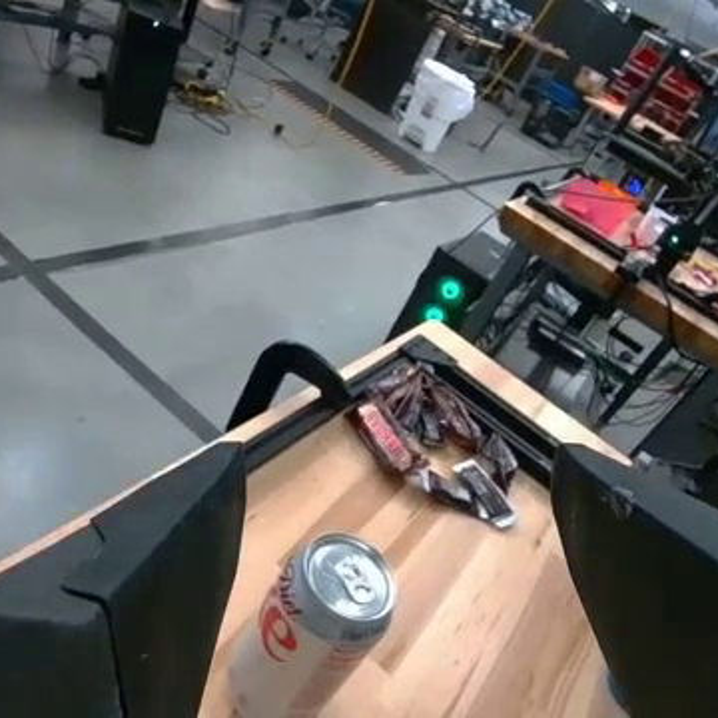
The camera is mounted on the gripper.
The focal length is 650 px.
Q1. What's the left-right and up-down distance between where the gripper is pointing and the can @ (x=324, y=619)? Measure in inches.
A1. 0.9 inches left and 6.9 inches down, roughly.

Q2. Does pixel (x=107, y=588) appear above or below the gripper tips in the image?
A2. In the image, pixel (x=107, y=588) is below the gripper tips.

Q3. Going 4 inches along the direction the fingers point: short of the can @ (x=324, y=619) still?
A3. yes

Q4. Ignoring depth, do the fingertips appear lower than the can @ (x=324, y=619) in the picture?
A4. No.

